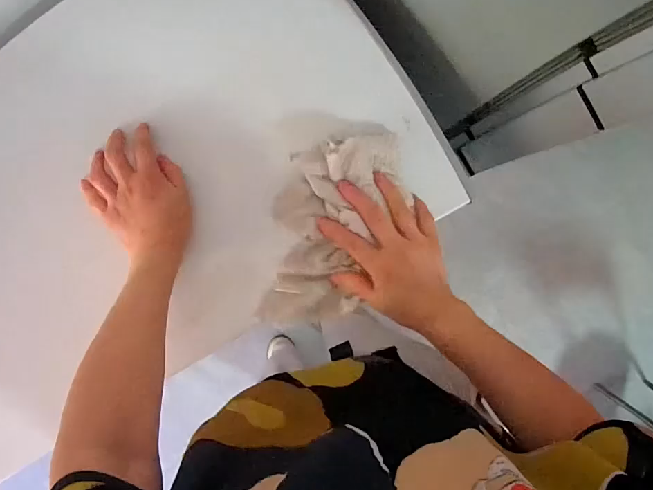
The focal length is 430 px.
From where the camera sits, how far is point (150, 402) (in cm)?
29.8

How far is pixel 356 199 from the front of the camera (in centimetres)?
44.2

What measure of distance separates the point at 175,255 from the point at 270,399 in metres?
0.17

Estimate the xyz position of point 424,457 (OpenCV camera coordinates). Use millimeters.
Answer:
(63, 130, 236)

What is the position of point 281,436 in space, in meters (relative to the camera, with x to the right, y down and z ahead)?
(-0.034, 0.147, 0.304)

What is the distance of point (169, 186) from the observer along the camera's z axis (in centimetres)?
41.9

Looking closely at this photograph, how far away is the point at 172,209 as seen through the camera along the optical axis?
0.41m

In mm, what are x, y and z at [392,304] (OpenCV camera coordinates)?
(67, 59, 424)

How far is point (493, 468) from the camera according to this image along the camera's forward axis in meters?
0.22

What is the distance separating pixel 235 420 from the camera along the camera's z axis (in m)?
0.32

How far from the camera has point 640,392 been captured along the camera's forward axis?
1463 mm

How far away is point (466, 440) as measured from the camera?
25.1 centimetres

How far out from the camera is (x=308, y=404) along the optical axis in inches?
13.64
